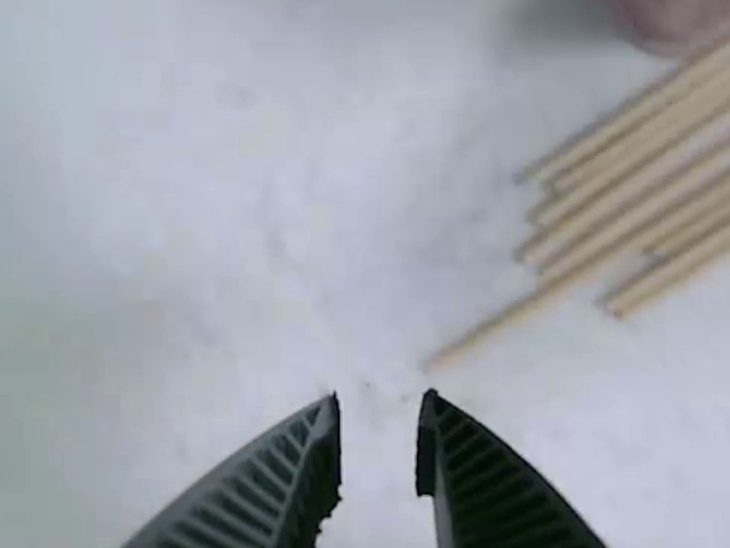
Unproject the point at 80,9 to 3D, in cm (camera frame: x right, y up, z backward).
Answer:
(-10.0, 9.3, -24.2)

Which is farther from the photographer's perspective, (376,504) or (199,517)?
(376,504)

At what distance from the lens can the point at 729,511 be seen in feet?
0.816

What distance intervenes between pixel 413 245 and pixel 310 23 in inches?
3.25

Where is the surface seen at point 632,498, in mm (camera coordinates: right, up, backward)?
(100, -84, -250)

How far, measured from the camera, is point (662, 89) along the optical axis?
21.7 cm

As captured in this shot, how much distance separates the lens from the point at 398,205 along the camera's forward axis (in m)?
0.237

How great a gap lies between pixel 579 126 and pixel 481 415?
0.353 ft

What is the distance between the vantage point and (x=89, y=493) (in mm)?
281

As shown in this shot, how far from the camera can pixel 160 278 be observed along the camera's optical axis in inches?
10.09

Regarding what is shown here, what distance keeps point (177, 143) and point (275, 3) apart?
0.195 ft

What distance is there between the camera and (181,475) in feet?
0.901

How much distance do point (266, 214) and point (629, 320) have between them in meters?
0.134

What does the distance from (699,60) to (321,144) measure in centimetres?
12.4

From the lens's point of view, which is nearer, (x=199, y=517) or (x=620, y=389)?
(x=199, y=517)

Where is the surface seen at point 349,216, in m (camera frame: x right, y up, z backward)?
(-0.006, 0.021, -0.240)

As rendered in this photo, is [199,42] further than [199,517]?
Yes

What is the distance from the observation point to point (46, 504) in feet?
0.932

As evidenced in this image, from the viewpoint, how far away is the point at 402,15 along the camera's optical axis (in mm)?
224

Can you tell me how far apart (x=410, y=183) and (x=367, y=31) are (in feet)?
0.169

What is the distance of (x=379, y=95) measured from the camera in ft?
0.753
